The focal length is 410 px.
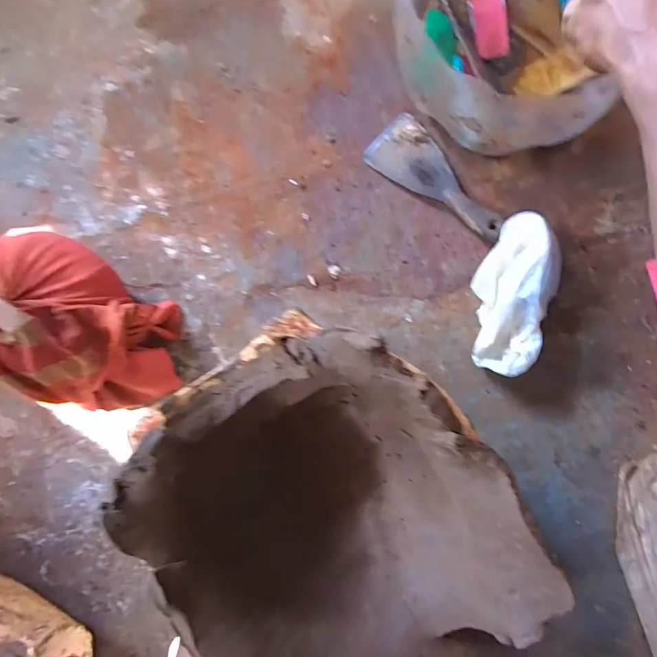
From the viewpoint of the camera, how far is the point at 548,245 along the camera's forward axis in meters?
0.40

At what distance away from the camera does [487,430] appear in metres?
0.46

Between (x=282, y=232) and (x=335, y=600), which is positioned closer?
(x=335, y=600)

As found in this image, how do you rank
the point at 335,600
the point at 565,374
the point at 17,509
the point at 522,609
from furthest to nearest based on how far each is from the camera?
1. the point at 17,509
2. the point at 565,374
3. the point at 335,600
4. the point at 522,609

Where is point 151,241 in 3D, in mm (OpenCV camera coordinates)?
(-210, -101, 524)

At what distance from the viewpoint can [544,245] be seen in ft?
1.31

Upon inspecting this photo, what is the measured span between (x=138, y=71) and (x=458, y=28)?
1.228 feet

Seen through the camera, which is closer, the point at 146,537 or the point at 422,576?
the point at 146,537

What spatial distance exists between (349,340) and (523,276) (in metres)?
0.22

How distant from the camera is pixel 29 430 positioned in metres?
0.52

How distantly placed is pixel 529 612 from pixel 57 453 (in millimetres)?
547

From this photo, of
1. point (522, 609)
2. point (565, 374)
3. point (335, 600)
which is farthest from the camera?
point (565, 374)

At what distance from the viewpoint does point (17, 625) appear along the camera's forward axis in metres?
0.38

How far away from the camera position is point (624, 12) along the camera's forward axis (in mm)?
259

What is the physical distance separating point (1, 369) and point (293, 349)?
30.2cm

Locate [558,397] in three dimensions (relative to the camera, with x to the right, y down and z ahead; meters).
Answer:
(0.269, 0.082, 0.452)

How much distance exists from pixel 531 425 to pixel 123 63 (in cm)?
64.6

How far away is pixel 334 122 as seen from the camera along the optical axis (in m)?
0.51

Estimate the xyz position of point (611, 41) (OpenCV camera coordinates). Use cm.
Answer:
(18.4, -18.4, 26.8)

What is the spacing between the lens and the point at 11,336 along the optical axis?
40.7 centimetres

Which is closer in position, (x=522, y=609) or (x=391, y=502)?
(x=522, y=609)

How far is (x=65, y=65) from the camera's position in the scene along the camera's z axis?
540 millimetres

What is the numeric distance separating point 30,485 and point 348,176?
1.759 feet
